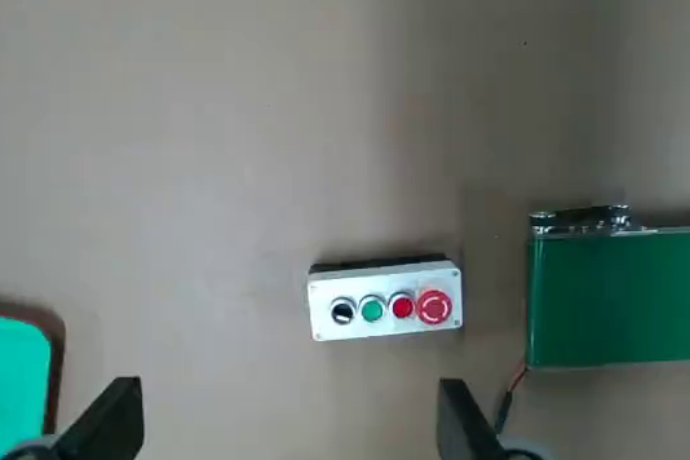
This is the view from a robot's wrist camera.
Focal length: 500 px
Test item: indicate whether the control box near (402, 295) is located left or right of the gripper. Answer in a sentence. To bring the tool in line with the control box near (402, 295), nudge it right.
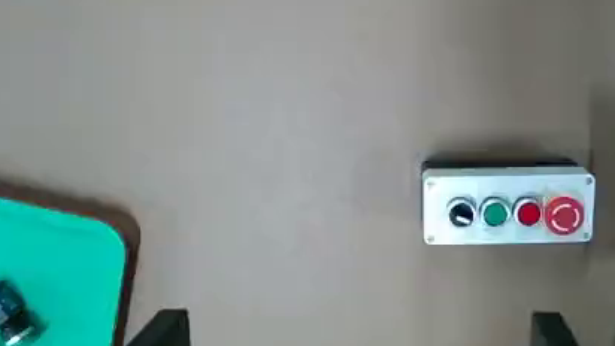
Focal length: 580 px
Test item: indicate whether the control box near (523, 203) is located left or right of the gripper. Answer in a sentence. To bring the tool in line with the control box near (523, 203), nudge it right.
